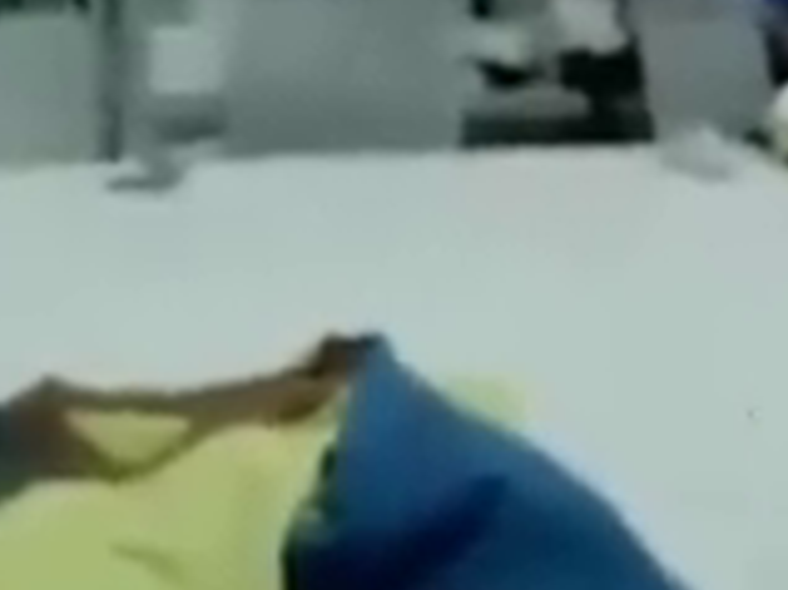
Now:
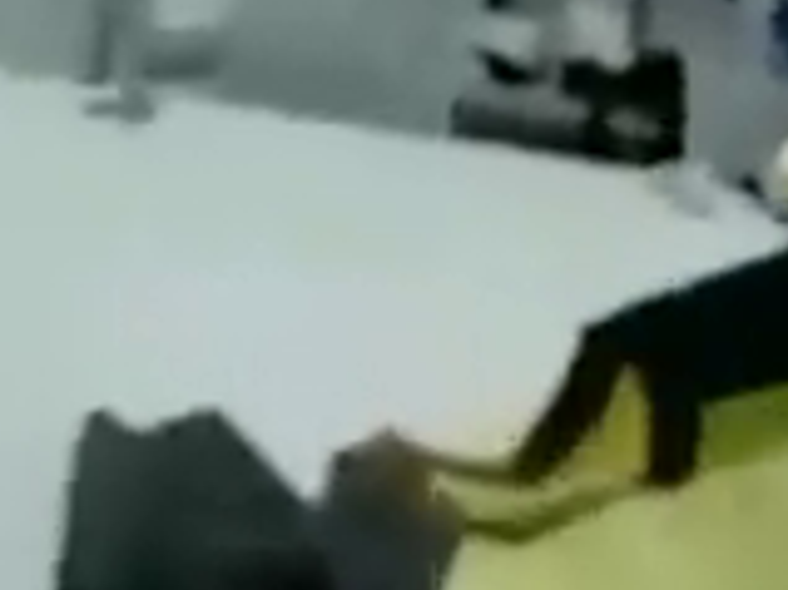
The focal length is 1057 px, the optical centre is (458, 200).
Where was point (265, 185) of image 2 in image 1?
[298, 225]
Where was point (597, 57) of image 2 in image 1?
[588, 44]
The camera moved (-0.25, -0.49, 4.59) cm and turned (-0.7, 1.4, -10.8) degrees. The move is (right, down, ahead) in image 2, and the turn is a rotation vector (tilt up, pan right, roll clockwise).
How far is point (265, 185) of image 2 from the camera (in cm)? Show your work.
Match in image 1: (298, 225)
Lens distortion: small
Corrected for the turn = (298, 225) rotated by (0.7, -1.4, 10.8) degrees = (271, 179)
Shift in x = 271 − 265 = 6 px, too small to triangulate
Estimated depth ≈ 80.0 cm
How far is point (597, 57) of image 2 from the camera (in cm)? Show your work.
Match in image 1: (588, 44)
Lens distortion: small
Corrected for the turn = (588, 44) rotated by (0.7, -1.4, 10.8) degrees = (590, 56)
Shift in x = 590 − 597 = -7 px, too small to triangulate
Estimated depth ≈ 270.4 cm
